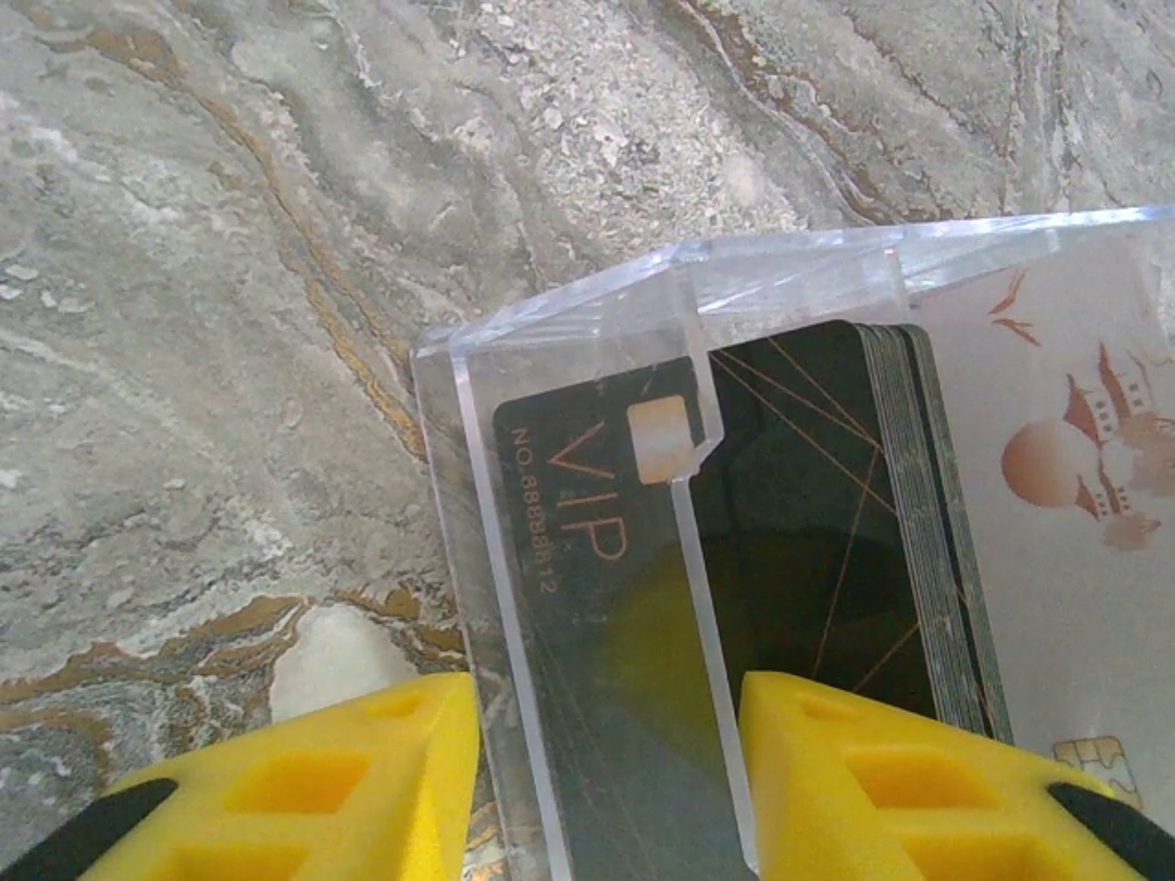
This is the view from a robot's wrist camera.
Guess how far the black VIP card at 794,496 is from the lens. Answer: About 8.2 cm
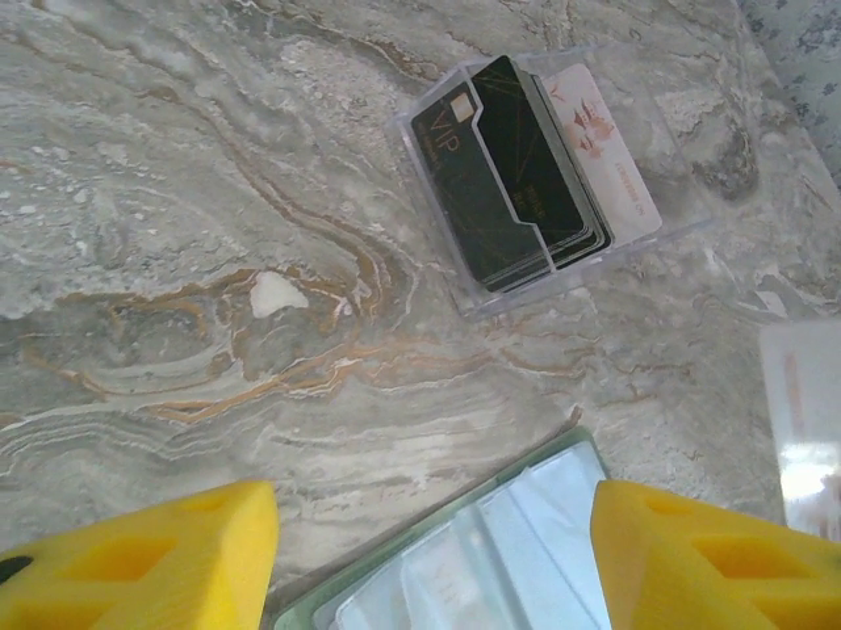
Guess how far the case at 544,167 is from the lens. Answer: About 21.6 cm
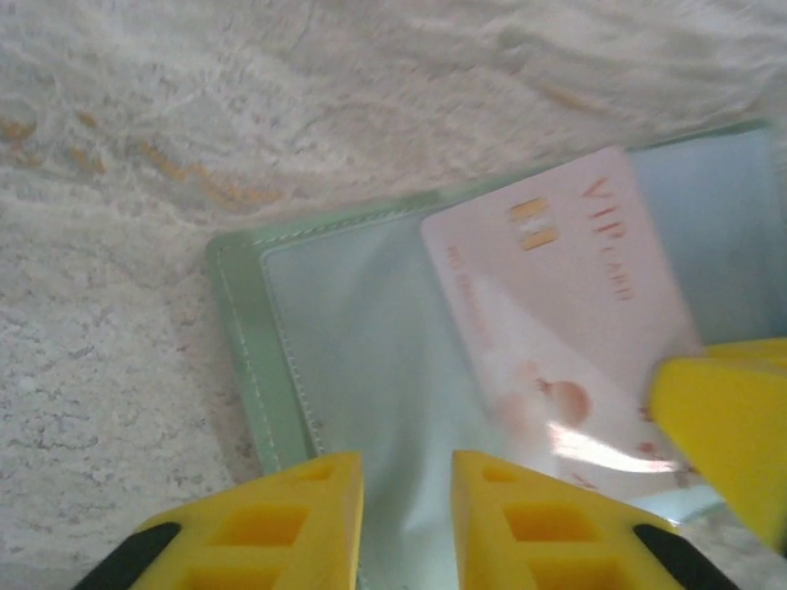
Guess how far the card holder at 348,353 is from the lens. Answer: About 11.8 cm
